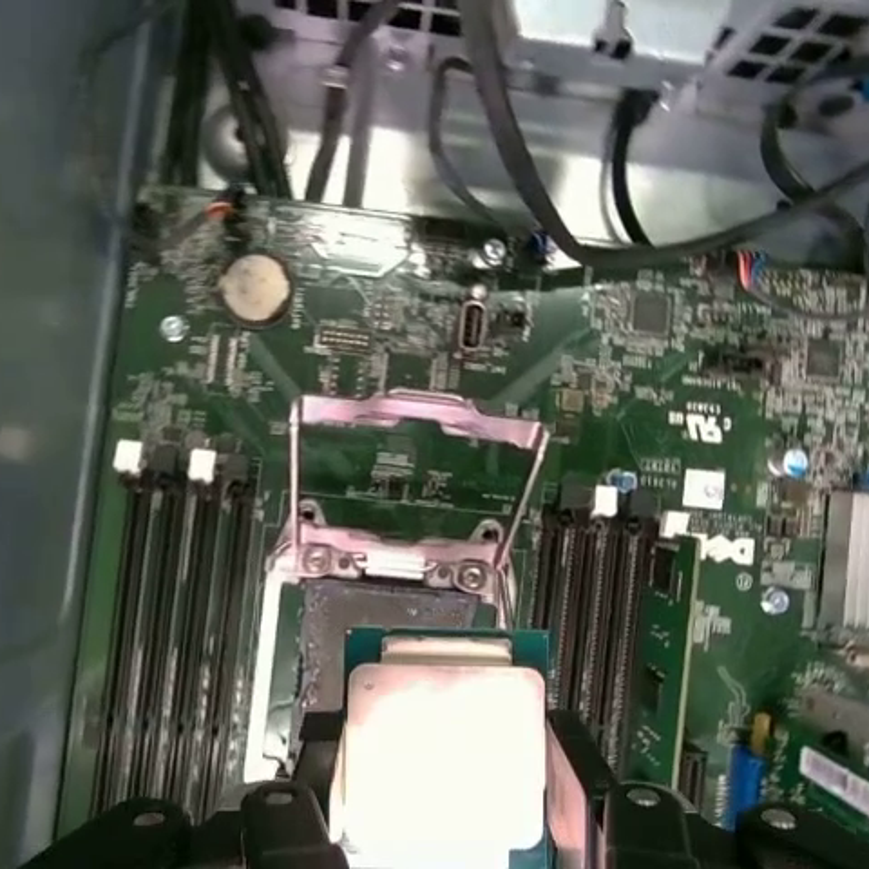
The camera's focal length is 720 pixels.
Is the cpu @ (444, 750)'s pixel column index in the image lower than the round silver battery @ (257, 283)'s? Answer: No.
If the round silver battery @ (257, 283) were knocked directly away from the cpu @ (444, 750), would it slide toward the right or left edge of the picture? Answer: Left.
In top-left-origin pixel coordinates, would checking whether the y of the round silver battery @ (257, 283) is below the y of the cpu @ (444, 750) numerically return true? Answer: Yes.
